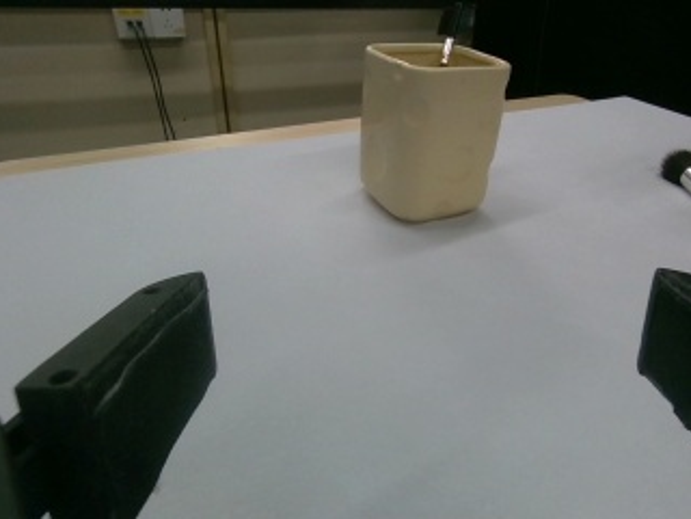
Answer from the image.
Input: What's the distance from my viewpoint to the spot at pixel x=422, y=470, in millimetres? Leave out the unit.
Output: 182
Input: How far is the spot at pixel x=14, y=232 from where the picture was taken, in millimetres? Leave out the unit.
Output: 321
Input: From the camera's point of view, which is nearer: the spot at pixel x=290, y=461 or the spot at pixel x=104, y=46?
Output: spot at pixel x=290, y=461
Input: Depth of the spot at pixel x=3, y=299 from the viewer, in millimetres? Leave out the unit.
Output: 265
